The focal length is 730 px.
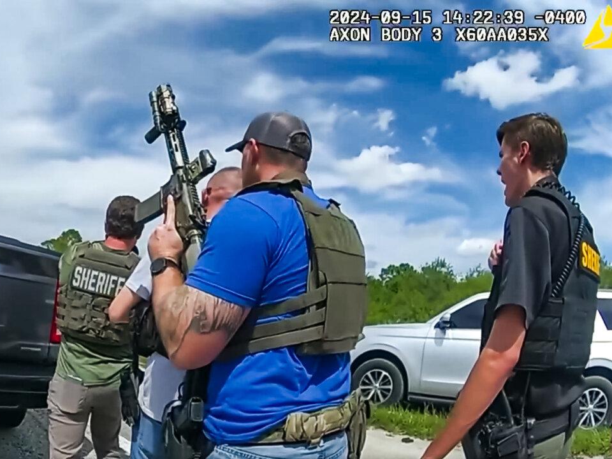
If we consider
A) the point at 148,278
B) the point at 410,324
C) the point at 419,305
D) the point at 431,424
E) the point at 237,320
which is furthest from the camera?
the point at 419,305

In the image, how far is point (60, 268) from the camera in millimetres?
4176

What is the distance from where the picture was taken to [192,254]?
233 centimetres

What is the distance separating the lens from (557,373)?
2326 mm

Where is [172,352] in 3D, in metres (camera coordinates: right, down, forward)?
(-0.38, 0.35, 2.07)

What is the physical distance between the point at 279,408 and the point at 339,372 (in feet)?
0.97

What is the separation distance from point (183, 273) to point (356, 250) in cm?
55

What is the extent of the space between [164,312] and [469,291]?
10437 millimetres

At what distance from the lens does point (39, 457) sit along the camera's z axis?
5.43 metres

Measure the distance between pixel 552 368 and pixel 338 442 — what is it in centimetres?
70

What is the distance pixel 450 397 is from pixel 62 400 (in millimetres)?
5787

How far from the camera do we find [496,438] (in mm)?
2242

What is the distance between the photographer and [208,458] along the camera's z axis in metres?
2.14

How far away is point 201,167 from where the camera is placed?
2.65 m

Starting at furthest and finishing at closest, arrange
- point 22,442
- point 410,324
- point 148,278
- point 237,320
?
1. point 410,324
2. point 22,442
3. point 148,278
4. point 237,320

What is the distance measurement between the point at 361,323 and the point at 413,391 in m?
6.86

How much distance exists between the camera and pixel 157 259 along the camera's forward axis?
2.28m

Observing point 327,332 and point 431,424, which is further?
point 431,424

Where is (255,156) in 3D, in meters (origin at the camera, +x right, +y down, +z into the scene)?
(-0.16, -0.23, 2.31)

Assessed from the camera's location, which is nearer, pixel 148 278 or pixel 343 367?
pixel 343 367

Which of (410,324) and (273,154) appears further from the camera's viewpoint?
(410,324)

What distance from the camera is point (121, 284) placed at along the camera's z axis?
4032mm

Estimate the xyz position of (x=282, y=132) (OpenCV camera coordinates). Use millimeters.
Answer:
(-75, -301, 2281)
